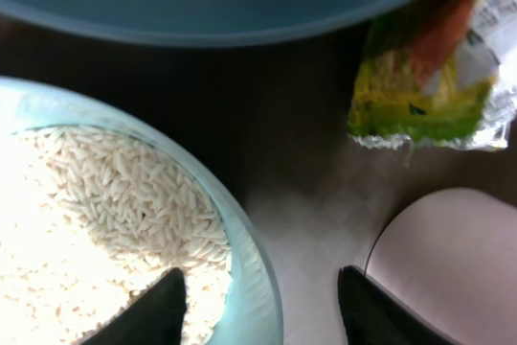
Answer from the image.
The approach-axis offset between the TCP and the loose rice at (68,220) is 0.9 centimetres.
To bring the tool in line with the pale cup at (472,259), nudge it right.
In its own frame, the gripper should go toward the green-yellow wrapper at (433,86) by 3.8 centimetres right and 6.0 centimetres up.
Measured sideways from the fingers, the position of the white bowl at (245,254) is 0.5 centimetres left.
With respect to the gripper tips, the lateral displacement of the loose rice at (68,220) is 6.0 centimetres left.
